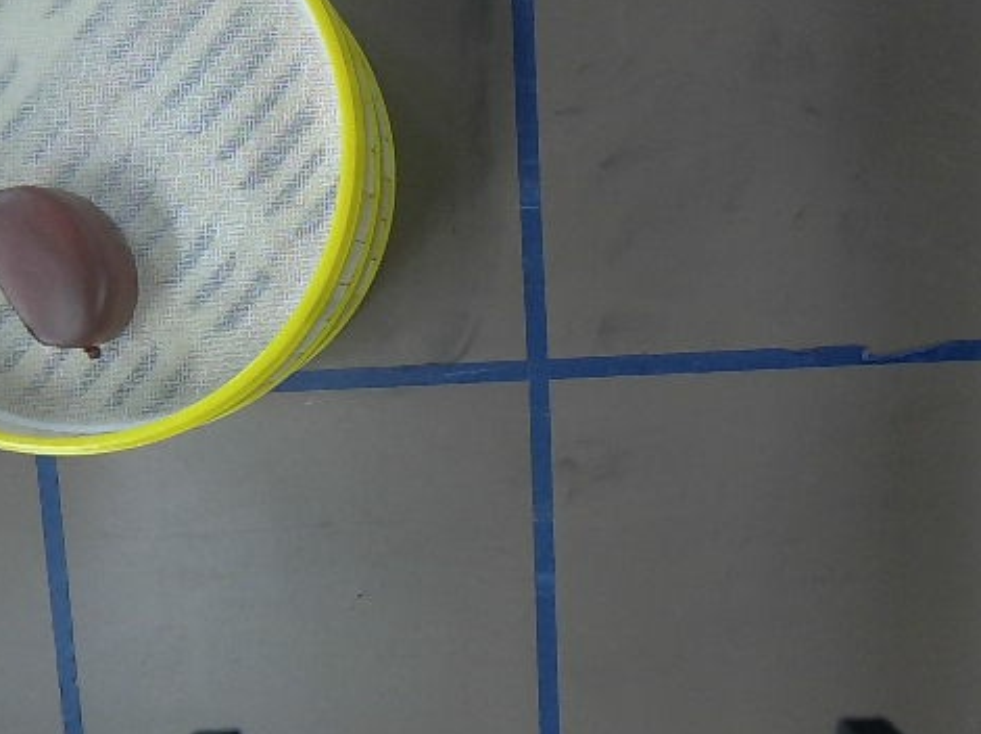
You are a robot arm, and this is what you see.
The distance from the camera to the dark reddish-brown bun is 0.35 m.
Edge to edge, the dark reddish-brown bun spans 0.05 m.
